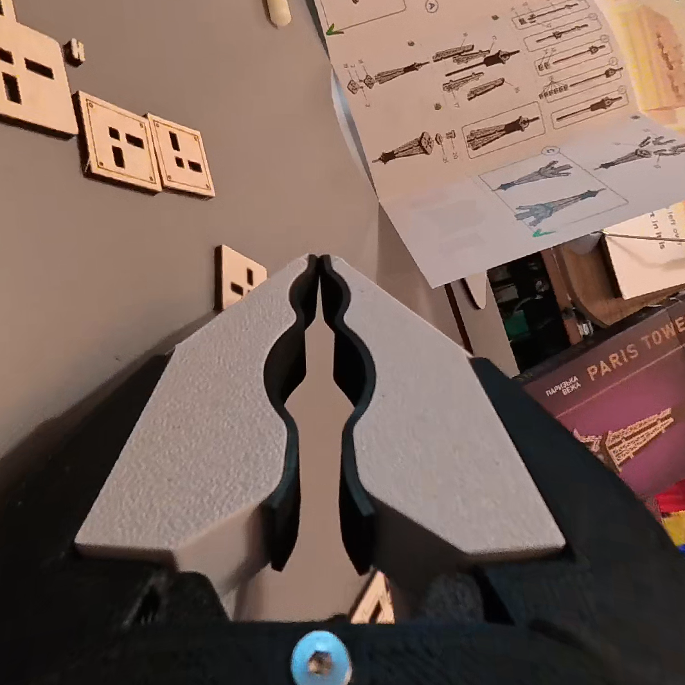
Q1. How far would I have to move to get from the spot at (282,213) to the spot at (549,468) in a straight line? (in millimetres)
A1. 152

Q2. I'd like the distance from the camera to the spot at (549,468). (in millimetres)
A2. 77

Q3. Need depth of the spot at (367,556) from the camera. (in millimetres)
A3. 79

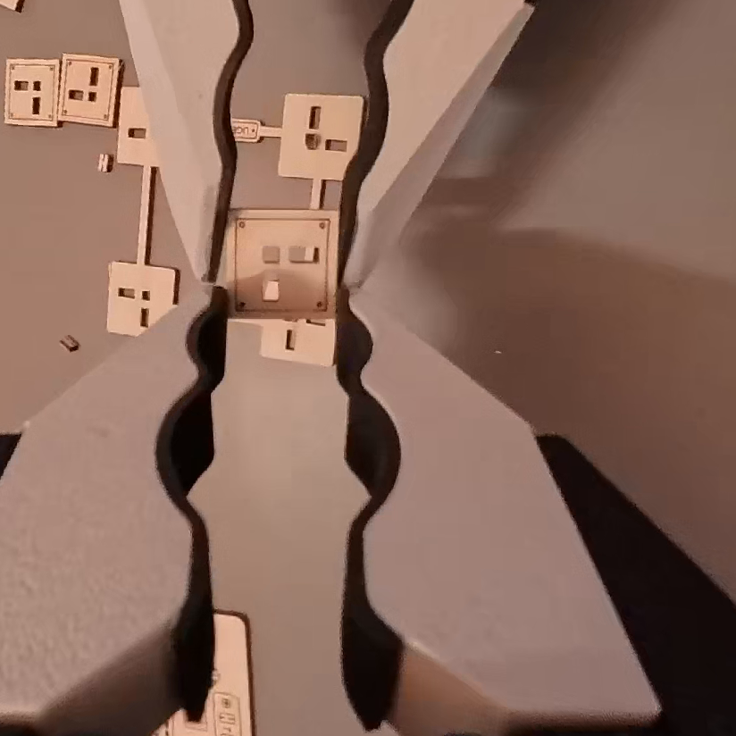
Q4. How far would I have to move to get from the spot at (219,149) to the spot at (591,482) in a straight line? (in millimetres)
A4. 85

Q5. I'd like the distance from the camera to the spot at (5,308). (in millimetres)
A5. 259

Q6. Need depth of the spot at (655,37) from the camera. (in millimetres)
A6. 205

